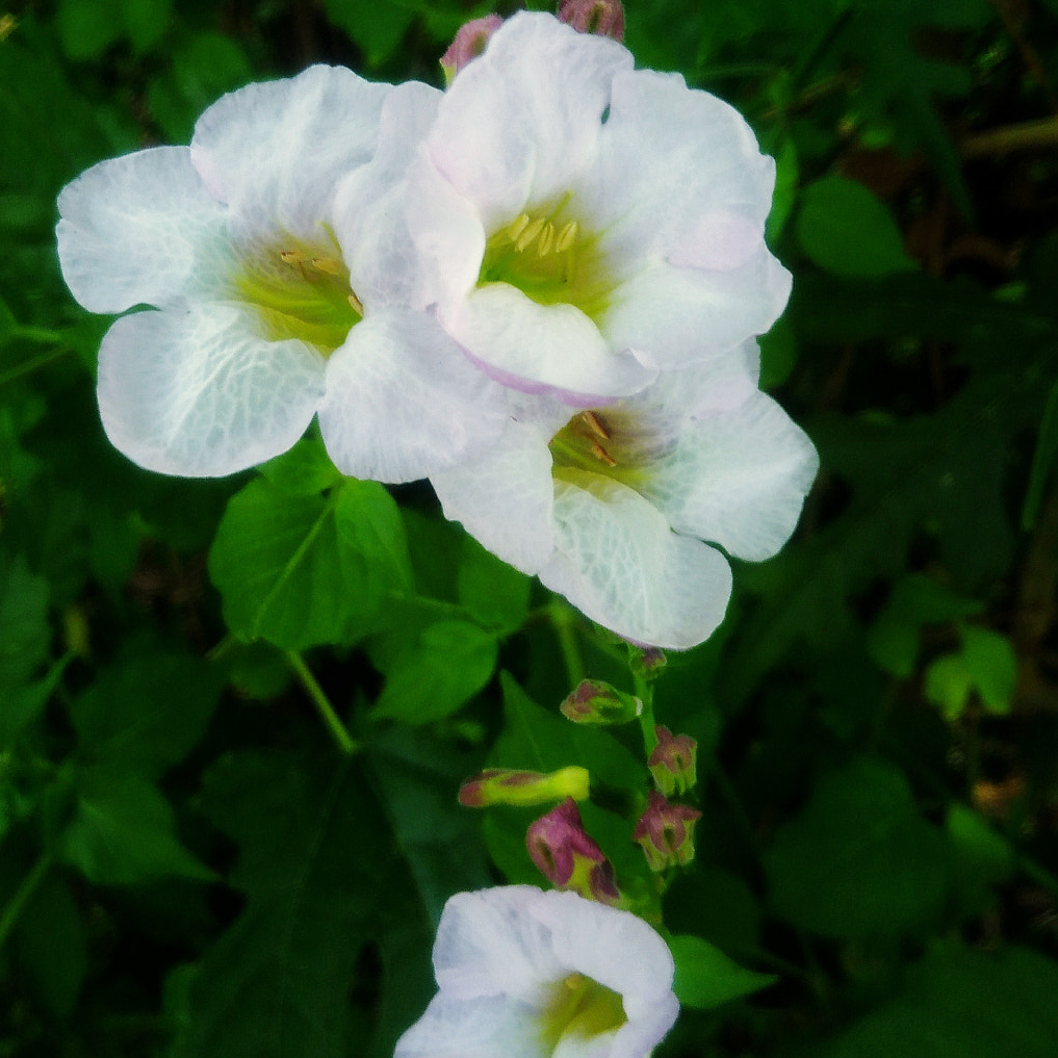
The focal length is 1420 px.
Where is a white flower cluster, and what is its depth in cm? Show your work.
Location: (468, 308)
Endpoints: (65, 194), (814, 449)
Span in pixels = √((814 − 65)² + (449 − 194)²) = 791 px
Physical span ≈ 8.1 cm
Distance from the camera = focal length × physical span ÷ span in pixels = 1420 × 8.1 ÷ 791 = 14.5 cm
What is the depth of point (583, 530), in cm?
15.0
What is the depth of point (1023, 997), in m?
0.239
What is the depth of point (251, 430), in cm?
14.1
